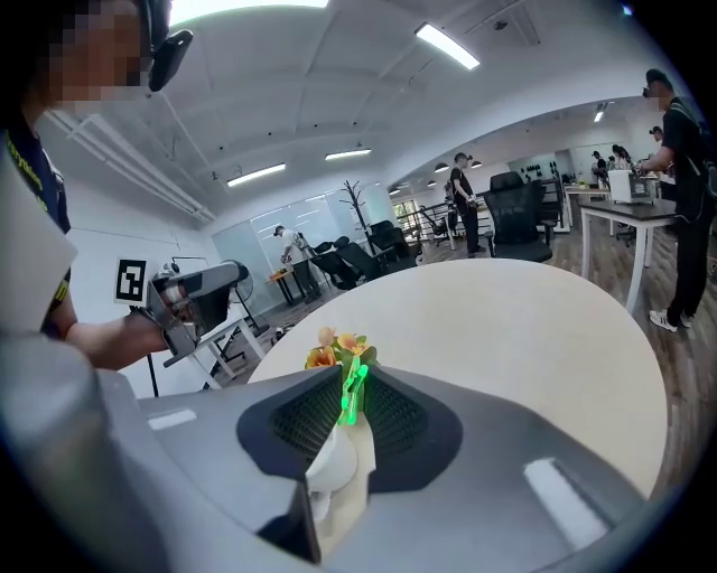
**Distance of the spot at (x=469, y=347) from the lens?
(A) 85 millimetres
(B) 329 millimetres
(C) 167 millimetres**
B

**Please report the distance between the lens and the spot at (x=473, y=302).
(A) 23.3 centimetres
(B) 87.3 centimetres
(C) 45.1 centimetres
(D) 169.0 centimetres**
C

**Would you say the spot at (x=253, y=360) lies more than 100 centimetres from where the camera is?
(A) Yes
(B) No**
A

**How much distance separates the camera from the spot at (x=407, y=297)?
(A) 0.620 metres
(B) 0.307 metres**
A

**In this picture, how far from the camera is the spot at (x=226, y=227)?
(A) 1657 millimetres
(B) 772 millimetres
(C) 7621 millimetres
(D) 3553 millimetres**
D

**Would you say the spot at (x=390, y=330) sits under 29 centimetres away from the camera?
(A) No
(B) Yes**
A

